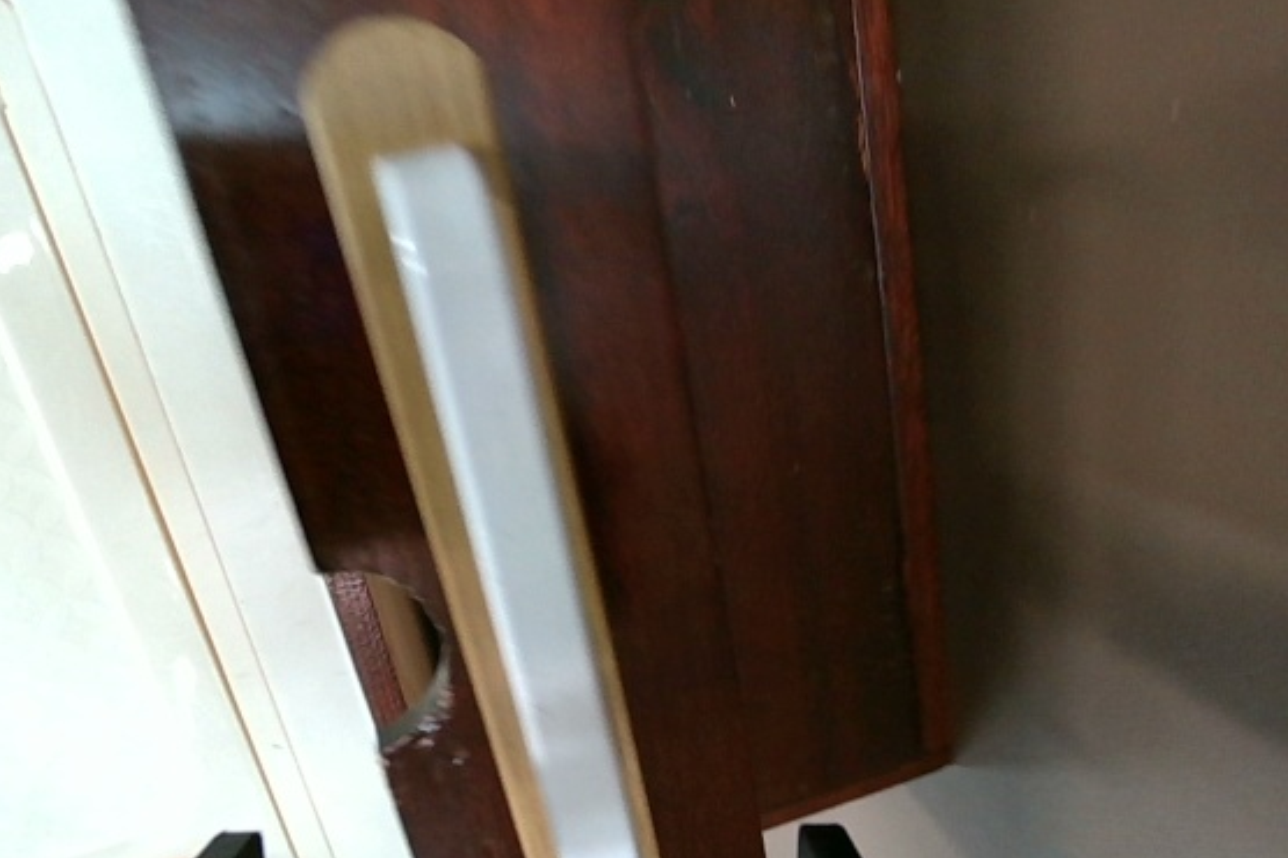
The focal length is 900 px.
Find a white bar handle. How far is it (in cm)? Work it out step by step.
Position in the image: (518, 566)
Endpoints: (422, 523), (573, 478)
Apparent size = √((573 - 422)² + (523 - 478)²) = 158 px
Real size ≈ 2.5 cm
Depth = focal length × real size / apparent size = 900 × 2.5 / 158 = 14.2 cm
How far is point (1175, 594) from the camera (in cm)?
21.4
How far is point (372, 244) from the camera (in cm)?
12.3
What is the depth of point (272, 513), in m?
0.276
